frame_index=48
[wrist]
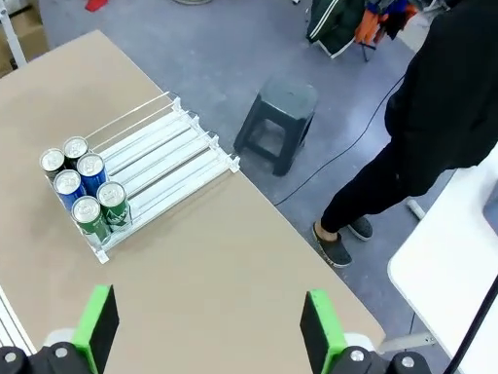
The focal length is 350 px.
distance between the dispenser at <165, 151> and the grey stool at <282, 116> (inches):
35.3
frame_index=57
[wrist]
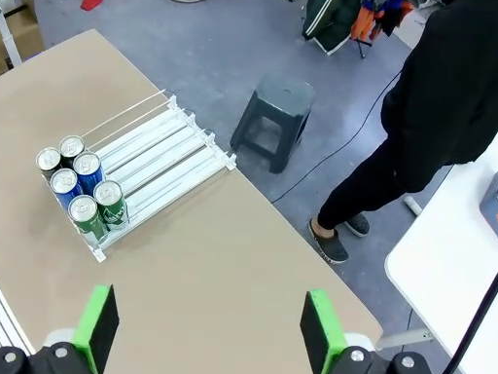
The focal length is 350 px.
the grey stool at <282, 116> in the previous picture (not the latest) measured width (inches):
11.7
